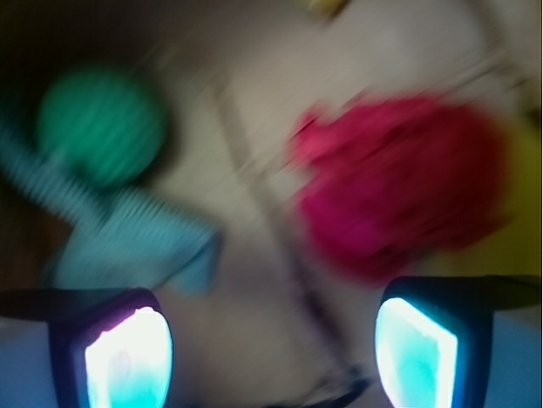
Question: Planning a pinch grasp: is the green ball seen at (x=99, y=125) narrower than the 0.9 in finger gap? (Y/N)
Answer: N

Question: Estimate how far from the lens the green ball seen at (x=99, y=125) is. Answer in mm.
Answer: 92

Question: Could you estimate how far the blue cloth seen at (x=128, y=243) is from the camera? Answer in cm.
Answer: 10.3

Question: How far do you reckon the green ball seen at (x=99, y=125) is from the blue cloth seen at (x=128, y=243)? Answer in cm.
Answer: 4.3

